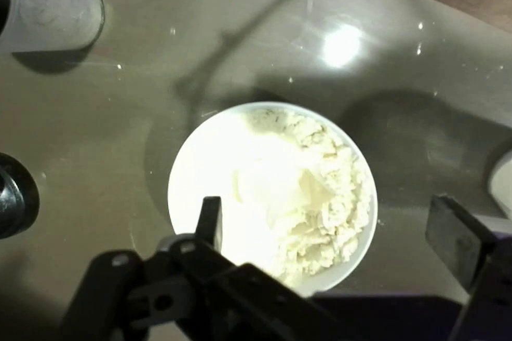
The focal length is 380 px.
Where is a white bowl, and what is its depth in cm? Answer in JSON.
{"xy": [371, 214], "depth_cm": 28.1}
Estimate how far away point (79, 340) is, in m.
0.080
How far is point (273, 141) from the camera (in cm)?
28.2
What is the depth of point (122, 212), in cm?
40.1
